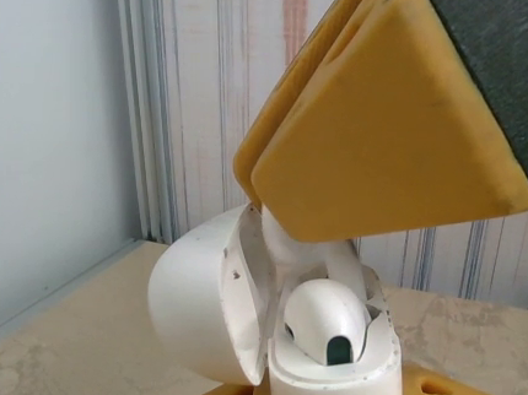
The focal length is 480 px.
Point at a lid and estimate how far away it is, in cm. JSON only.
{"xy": [213, 290], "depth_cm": 7.3}
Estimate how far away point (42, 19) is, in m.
0.65
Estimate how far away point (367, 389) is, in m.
0.07
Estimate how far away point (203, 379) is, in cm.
51.4
